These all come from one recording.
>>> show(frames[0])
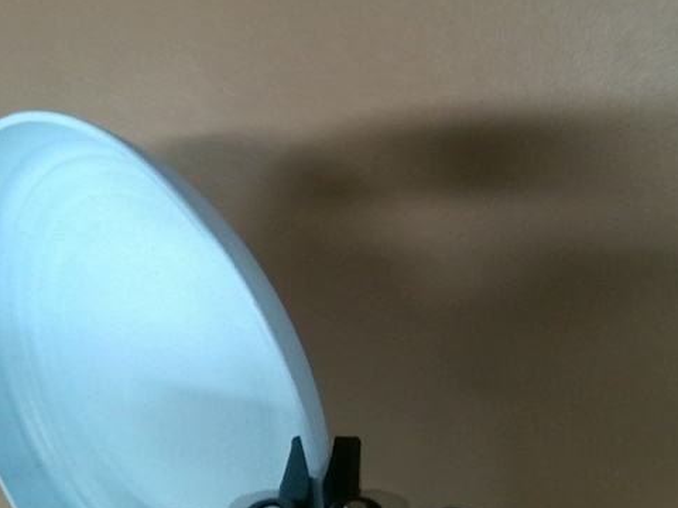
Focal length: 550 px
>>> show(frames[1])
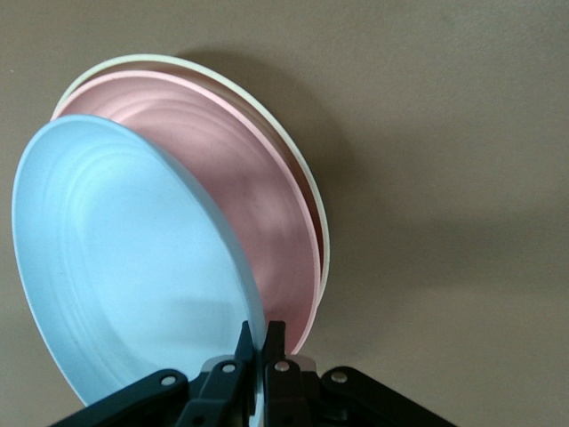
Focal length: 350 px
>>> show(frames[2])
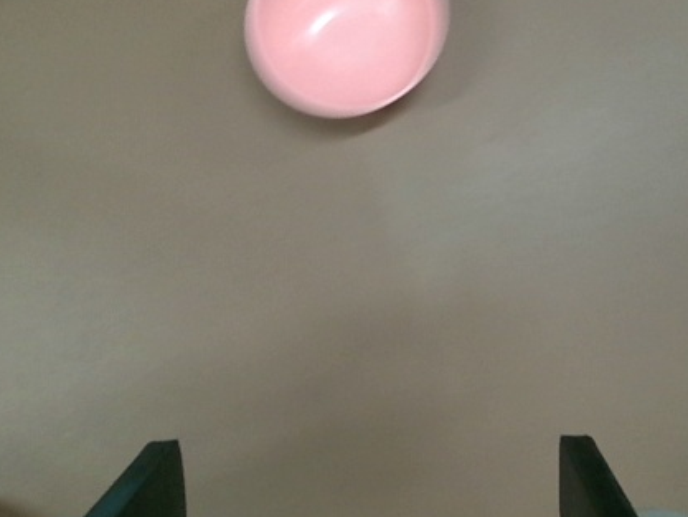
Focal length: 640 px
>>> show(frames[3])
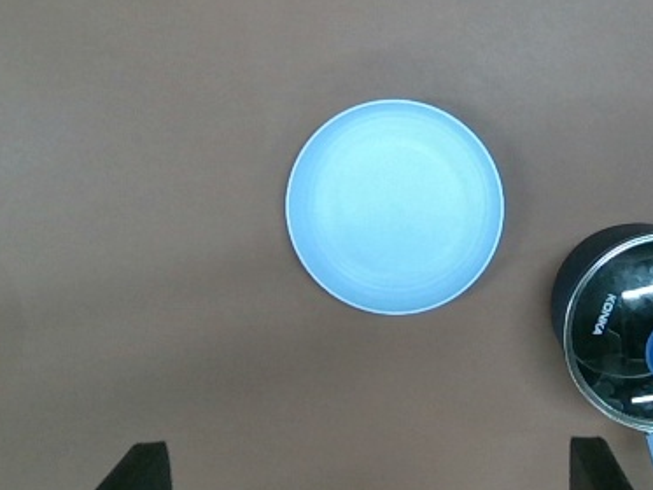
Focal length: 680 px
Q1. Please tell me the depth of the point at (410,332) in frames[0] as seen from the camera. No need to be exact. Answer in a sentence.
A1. The camera is 25 cm from the point at (410,332) in frames[0].

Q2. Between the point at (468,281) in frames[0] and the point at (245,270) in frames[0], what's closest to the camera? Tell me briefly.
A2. the point at (245,270) in frames[0]

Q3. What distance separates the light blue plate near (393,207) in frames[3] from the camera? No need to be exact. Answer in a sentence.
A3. The light blue plate near (393,207) in frames[3] sits about 64 cm away.

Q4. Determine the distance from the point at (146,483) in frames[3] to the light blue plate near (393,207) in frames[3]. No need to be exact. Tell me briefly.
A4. About 51 cm.

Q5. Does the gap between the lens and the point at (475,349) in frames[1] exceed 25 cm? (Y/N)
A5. N.

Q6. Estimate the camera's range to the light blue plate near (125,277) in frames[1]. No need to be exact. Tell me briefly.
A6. 22 cm.

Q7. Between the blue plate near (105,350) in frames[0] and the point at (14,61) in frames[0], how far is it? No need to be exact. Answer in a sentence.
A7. That's roughly 20 cm.

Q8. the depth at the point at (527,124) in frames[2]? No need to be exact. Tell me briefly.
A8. Around 49 cm.

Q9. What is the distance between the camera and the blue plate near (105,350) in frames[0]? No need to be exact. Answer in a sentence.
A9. The camera is 22 cm from the blue plate near (105,350) in frames[0].

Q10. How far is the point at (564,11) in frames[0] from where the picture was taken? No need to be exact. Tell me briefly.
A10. Depth: 19 cm.

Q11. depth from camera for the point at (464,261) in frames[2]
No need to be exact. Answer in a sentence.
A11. The depth is 50 cm.

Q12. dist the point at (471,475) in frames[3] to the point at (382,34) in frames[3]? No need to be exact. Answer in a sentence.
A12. It's about 44 cm.

